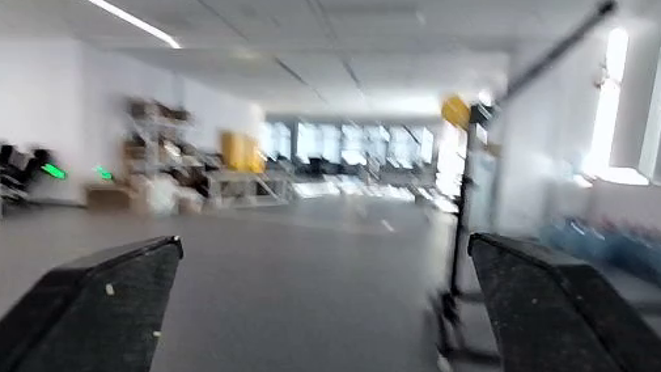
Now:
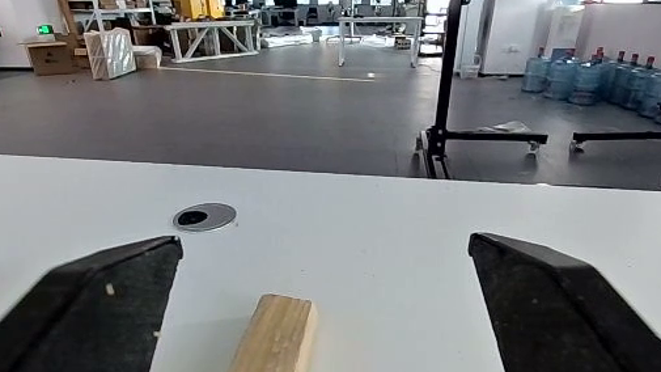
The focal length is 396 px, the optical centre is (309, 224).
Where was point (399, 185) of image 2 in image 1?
out of view
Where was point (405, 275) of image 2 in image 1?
out of view
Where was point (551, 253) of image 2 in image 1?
on the gripper
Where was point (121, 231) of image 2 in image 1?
out of view
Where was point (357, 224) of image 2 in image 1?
out of view
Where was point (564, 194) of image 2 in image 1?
out of view
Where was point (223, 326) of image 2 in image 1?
out of view
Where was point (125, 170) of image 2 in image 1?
out of view
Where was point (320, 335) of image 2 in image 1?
out of view
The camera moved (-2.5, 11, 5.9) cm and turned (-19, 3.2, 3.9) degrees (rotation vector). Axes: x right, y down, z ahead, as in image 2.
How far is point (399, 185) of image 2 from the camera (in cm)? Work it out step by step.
Same point in image 1: out of view, so can't triangulate
Depth by eye ≈ 43.1 cm
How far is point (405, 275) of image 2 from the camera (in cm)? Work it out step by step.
Same point in image 1: out of view, so can't triangulate
Depth by eye ≈ 29.6 cm
